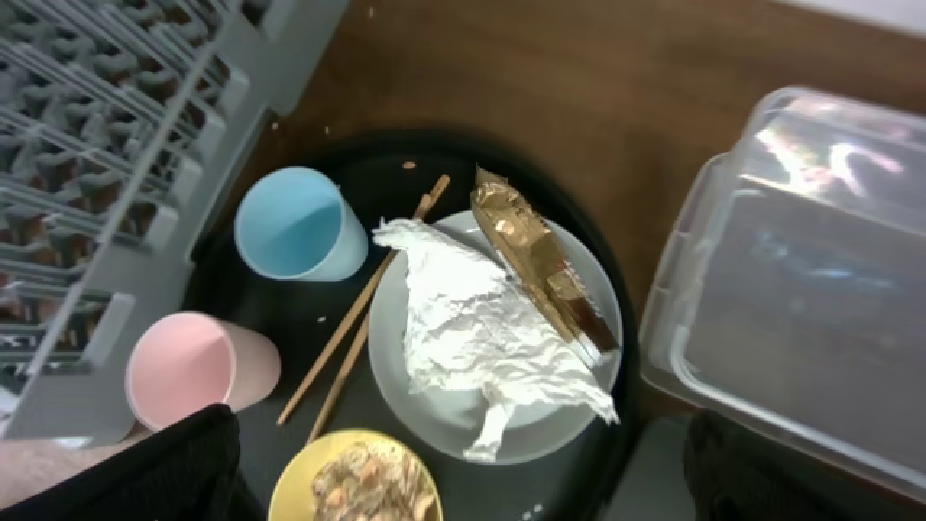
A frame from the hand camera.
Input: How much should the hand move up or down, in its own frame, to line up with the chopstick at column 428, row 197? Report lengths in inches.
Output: 1.7 down
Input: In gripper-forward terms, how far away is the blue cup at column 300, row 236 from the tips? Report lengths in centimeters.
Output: 26.8
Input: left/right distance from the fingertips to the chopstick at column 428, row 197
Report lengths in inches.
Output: 1.1 to the left
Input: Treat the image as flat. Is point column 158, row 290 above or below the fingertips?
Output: above
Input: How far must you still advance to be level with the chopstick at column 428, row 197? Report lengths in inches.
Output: 12.0
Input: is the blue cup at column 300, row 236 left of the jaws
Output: yes
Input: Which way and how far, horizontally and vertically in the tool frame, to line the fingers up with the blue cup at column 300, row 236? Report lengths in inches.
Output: 5.0 to the left, then 2.6 down
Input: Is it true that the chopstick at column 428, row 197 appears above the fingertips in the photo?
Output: yes
